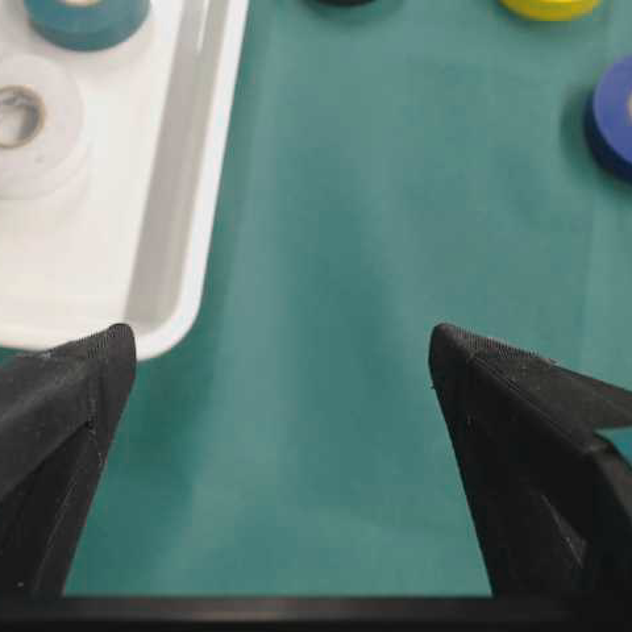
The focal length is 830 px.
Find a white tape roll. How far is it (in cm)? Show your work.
Location: (11, 124)
Edge pixels: (2, 57), (22, 197)
Size in pixels = sqrt((22 - 2)^2 + (197 - 57)^2) = 141 px
True size ≈ 7.9 cm
Depth = focal length * true size / size in pixels = 830 * 7.9 / 141 = 46.5 cm
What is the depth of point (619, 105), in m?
0.448
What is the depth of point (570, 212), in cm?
44.9
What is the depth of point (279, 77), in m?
0.472
